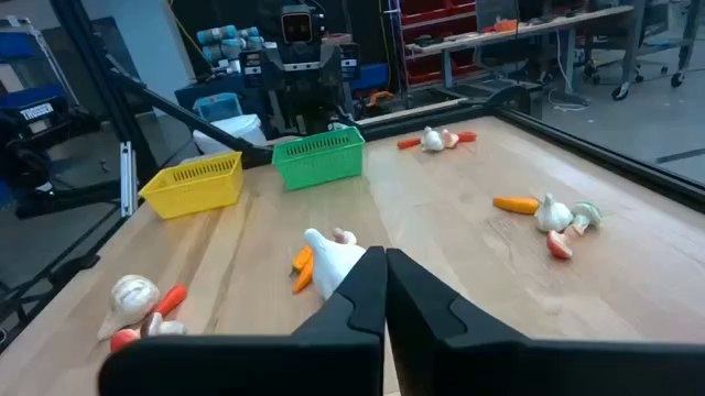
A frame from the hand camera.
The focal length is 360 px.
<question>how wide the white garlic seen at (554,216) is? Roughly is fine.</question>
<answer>3 cm</answer>
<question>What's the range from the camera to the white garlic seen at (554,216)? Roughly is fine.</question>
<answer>36 cm</answer>
